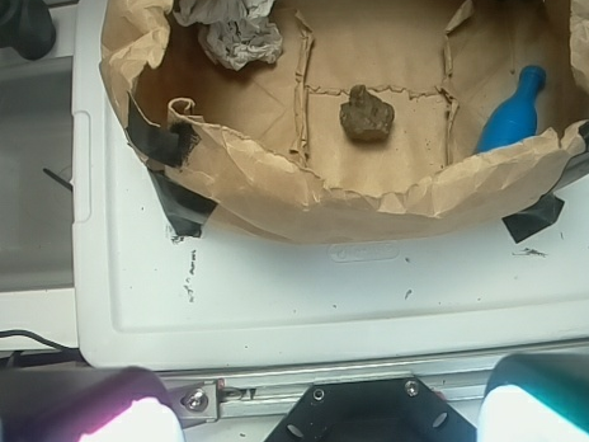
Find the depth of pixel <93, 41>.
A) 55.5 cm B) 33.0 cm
B) 33.0 cm
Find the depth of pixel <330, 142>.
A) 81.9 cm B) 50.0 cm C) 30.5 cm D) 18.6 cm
C) 30.5 cm
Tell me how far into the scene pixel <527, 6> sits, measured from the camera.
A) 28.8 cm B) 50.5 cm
A) 28.8 cm
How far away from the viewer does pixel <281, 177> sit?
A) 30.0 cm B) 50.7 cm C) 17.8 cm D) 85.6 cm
C) 17.8 cm
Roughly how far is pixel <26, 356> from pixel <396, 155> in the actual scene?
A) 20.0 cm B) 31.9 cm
B) 31.9 cm
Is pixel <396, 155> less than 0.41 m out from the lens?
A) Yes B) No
A) Yes
